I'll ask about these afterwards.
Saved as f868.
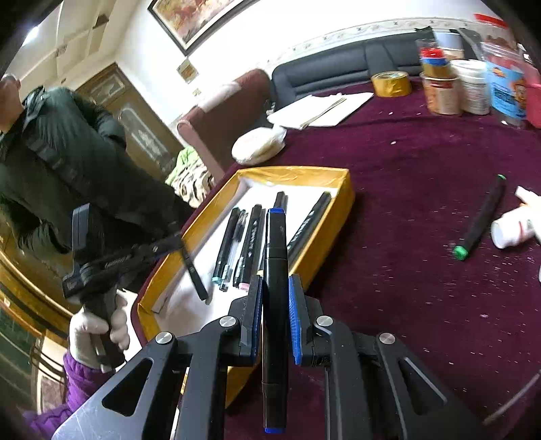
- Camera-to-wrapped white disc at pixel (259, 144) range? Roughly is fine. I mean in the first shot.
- 16 inches
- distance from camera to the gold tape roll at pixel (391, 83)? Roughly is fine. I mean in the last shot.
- 14 inches
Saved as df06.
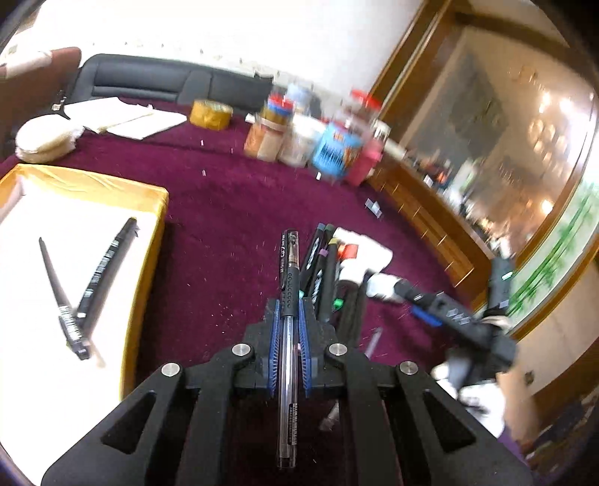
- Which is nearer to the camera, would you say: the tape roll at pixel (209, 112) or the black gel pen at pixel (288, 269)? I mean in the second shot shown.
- the black gel pen
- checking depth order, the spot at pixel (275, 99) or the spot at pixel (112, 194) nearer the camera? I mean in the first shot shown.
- the spot at pixel (112, 194)
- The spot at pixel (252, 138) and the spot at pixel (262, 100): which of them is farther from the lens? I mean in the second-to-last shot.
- the spot at pixel (262, 100)
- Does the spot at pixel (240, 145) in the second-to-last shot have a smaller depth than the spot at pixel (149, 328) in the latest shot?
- no
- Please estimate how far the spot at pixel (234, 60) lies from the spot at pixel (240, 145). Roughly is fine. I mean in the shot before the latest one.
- 73 inches
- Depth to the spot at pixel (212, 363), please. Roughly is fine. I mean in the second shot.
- 3 inches
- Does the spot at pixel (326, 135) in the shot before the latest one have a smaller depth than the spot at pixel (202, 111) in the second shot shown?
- yes
